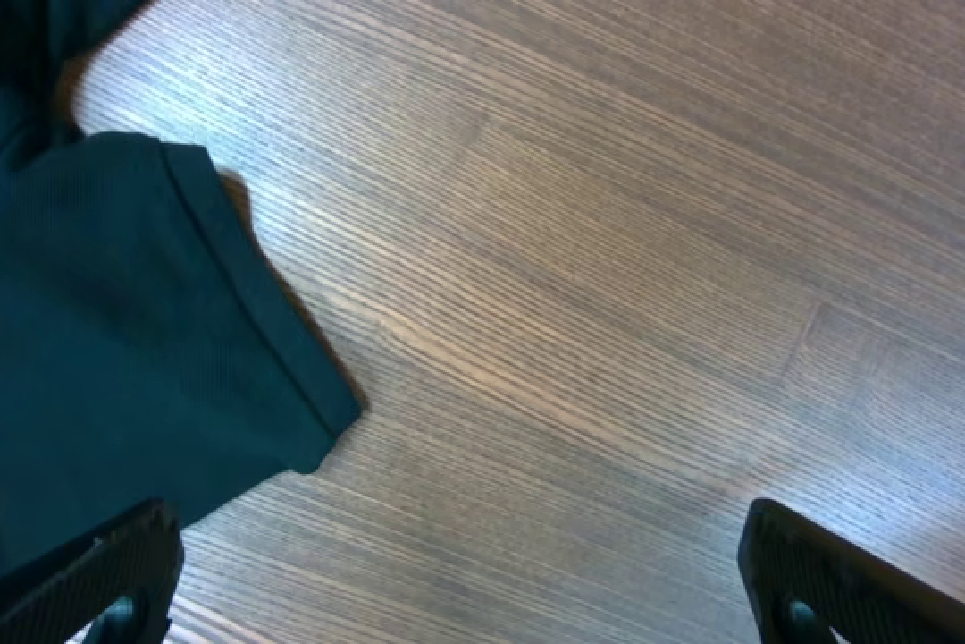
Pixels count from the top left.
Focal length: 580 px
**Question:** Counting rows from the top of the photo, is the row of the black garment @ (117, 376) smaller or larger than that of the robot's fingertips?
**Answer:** smaller

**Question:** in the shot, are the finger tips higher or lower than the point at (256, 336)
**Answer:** lower

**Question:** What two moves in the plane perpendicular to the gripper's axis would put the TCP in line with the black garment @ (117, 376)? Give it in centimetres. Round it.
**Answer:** left by 13 / down by 4

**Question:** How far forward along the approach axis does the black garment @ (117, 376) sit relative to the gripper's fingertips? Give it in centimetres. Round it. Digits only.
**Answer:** 11

